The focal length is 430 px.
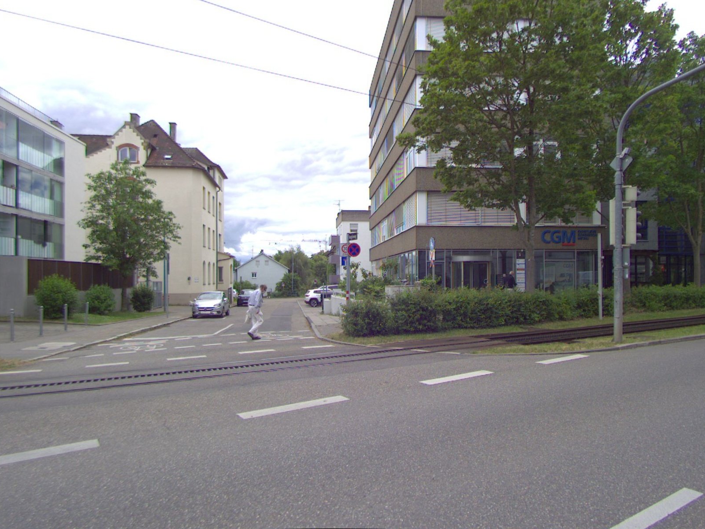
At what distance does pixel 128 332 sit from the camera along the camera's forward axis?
14.7 m

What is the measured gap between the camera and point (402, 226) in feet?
96.6

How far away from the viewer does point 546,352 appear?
29.3 ft

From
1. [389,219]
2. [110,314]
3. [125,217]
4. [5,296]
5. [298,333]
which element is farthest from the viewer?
[389,219]

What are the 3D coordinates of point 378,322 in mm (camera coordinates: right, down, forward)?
(724, 1531, 11967)

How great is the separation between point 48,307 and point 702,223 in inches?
1413

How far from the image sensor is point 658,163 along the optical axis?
19.4m

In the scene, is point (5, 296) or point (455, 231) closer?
point (5, 296)

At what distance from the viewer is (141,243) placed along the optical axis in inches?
928

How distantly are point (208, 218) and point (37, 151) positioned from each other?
18.3 m

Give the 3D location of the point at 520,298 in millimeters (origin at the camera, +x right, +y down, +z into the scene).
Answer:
(5743, 1128, 15053)

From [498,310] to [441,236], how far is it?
463 inches

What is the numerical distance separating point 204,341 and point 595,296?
14291mm

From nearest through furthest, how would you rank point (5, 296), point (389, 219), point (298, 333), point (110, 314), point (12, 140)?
1. point (298, 333)
2. point (5, 296)
3. point (110, 314)
4. point (12, 140)
5. point (389, 219)

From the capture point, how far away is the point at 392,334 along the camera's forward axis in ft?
38.2

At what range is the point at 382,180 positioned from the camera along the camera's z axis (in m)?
38.3

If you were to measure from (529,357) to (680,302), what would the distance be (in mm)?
17161

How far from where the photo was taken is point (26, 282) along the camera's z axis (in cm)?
1785

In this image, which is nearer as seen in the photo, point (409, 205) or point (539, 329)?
point (539, 329)

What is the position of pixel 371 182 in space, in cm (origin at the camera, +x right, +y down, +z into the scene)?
(197, -804, 4471)

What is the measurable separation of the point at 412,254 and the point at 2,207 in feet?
75.8

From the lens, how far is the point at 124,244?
2292 cm
